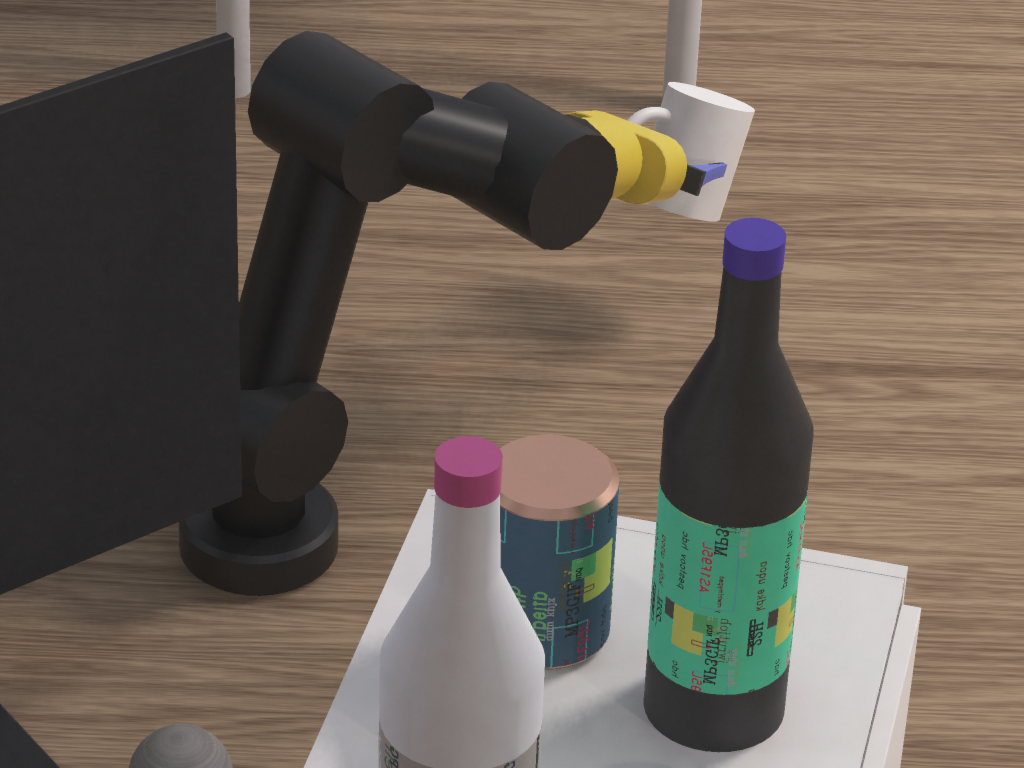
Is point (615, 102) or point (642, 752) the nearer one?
point (642, 752)

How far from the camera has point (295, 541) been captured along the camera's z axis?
232.0cm

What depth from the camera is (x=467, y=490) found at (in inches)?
57.97

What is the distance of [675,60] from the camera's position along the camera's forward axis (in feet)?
9.325

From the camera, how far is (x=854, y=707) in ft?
5.943

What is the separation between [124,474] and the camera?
6.990ft

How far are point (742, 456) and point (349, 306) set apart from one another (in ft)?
3.231

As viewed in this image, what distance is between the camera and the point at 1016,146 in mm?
2847

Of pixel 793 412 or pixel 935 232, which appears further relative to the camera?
pixel 935 232

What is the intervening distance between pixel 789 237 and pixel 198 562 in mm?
640

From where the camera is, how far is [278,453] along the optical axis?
7.416 ft

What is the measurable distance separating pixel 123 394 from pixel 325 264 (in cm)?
20.0

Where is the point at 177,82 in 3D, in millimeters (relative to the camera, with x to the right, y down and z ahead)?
(-198, -179, 1997)

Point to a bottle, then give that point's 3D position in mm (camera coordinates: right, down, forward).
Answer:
[462, 637], at (-22, 114, 1509)

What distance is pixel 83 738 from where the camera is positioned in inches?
86.63

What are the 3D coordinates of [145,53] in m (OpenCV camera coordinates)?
(-0.319, -0.287, 2.928)

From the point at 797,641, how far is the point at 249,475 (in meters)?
0.530

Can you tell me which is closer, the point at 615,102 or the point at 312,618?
the point at 312,618
